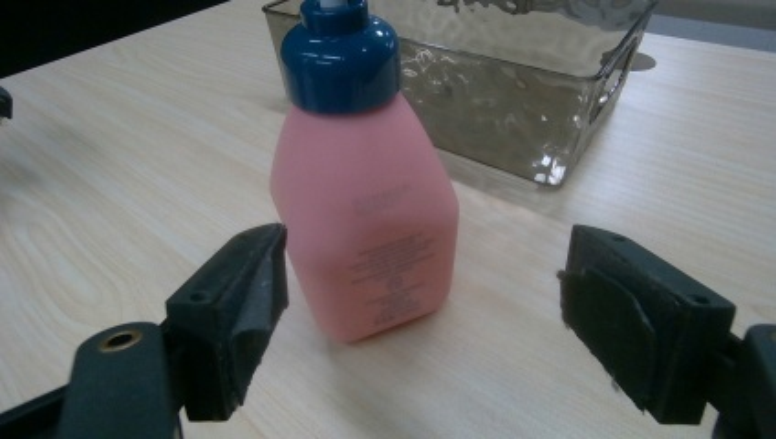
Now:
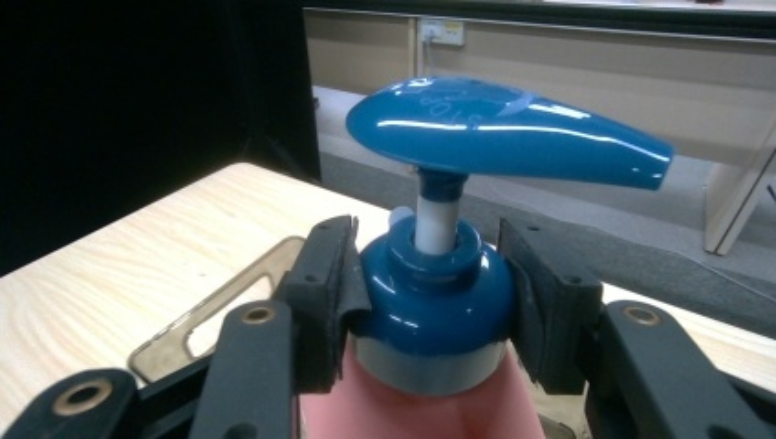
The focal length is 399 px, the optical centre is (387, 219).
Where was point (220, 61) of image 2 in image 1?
out of view
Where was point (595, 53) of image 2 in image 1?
out of view
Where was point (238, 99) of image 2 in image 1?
out of view
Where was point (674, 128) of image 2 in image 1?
out of view
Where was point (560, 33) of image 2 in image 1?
out of view
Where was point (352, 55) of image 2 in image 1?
out of view
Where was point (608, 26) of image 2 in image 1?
out of view
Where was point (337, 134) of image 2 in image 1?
hidden
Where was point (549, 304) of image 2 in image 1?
on the gripper
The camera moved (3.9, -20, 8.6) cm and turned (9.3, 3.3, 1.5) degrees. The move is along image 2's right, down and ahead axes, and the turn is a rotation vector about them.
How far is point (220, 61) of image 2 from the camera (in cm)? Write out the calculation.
In image 1: out of view, so can't triangulate
Depth by eye ≈ 121.3 cm
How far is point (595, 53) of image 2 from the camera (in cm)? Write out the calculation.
In image 1: out of view, so can't triangulate
Depth by eye ≈ 121.1 cm
